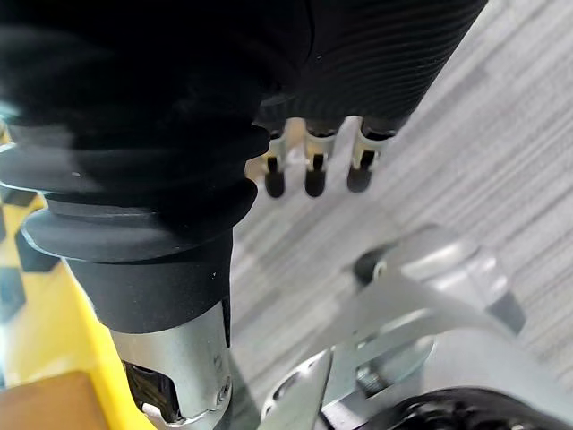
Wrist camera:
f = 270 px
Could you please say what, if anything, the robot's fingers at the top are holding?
Nothing visible

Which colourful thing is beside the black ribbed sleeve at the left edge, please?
A yellow object with dark checks

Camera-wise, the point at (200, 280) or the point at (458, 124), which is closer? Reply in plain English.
Between the point at (200, 280) and the point at (458, 124), the lens is nearest to the point at (200, 280).

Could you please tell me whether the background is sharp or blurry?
Somewhat blurry

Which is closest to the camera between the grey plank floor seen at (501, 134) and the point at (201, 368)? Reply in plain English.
Between the grey plank floor seen at (501, 134) and the point at (201, 368), the one more in the foreground is the point at (201, 368).

